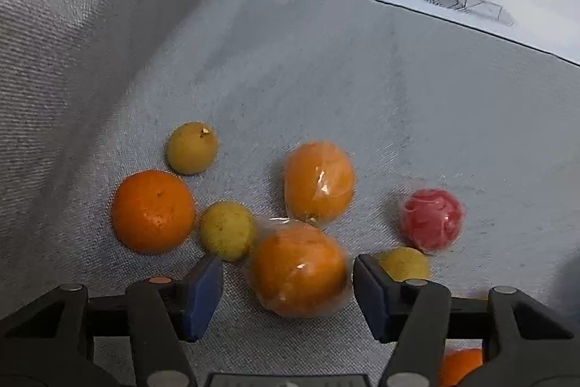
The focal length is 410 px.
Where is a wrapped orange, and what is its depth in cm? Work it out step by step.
Position in the image: (300, 270)
Opposite edges: (249, 282), (347, 257)
Span in the image = sqrt((347 - 249)^2 + (282 - 257)^2) = 101 px
Actual span ≈ 4.1 cm
Depth = focal length * actual span / span in the image = 410 * 4.1 / 101 = 16.6 cm
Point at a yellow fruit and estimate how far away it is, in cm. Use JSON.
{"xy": [227, 230], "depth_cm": 18.1}
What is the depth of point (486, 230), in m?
0.22
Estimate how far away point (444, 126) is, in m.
0.27
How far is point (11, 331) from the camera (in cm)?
6.6
